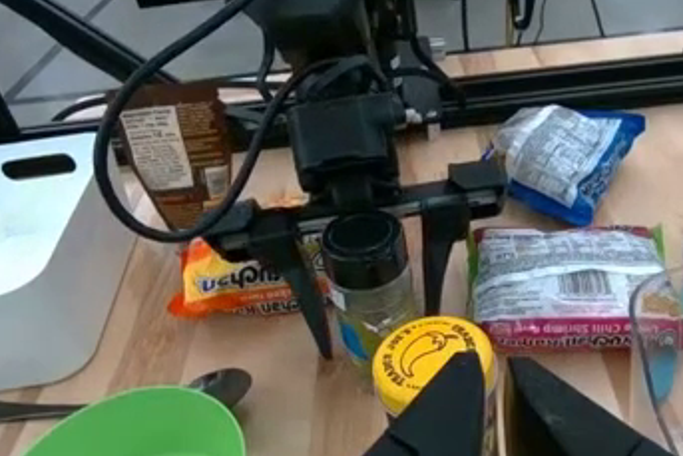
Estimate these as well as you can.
will need to grip the dark lid at (365,247), how wide is it Answer: 1.6 inches
